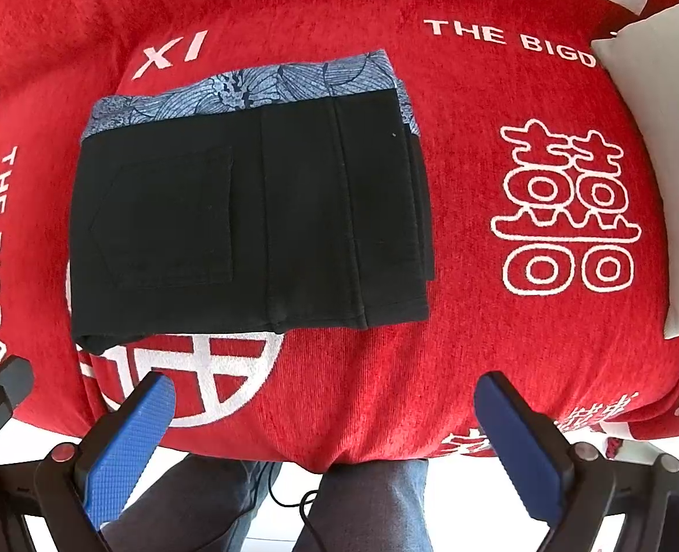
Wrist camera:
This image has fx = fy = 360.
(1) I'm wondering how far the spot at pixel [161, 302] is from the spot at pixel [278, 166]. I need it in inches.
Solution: 4 inches
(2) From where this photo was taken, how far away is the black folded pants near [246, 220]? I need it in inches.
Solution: 8 inches
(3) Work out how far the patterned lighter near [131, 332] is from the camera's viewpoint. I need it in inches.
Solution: can't see any patterned lighter
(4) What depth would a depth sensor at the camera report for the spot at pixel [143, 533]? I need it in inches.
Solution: 9 inches
